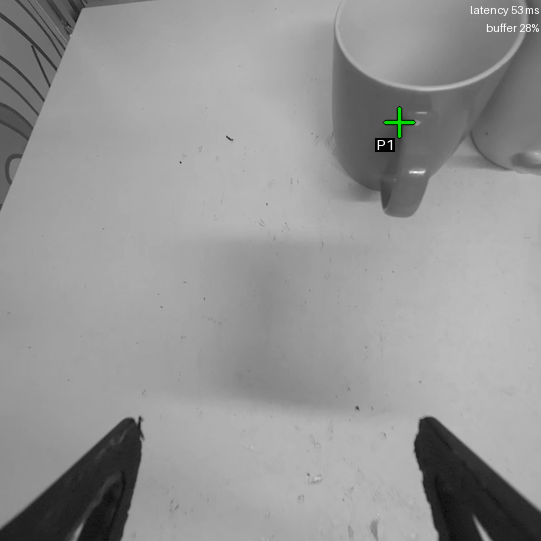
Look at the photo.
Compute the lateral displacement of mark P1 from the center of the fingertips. Measured sideways from the fingers, the position of mark P1 is 62 mm right.
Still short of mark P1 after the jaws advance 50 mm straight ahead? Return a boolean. True
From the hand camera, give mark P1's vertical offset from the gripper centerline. Aligning the fingers with mark P1, as seen in the wrist camera, takes a vertical move of 80 mm up.
